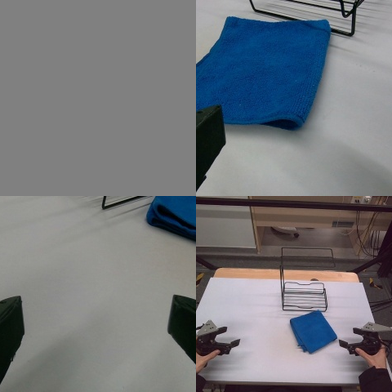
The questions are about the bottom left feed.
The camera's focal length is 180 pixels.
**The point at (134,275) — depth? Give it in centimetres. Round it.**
About 21 cm from the camera.

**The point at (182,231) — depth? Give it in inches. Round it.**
Approximately 11 in.

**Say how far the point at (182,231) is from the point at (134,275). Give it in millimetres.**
About 134 mm.

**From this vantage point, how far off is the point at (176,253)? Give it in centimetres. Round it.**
That's 26 cm.

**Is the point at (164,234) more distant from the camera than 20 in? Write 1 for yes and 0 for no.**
0

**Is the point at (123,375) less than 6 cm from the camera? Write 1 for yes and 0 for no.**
0

